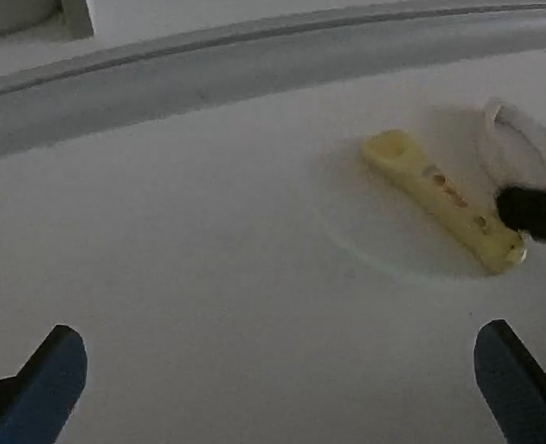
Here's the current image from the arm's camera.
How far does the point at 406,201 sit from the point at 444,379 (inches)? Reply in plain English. The point at 406,201 lies at a distance from the point at 444,379 of about 2.7 in.
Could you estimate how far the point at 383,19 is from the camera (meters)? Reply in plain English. The point at 383,19 has a depth from the camera of 0.243 m.
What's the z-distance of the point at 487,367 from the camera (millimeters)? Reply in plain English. The point at 487,367 appears at a camera distance of 101 mm.
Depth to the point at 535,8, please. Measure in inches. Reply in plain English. Measured from the camera, the point at 535,8 is 10.4 in away.
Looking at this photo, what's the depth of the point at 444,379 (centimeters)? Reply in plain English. Relative to the camera, the point at 444,379 sits at a depth of 14.6 cm.
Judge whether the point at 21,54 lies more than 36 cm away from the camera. nope
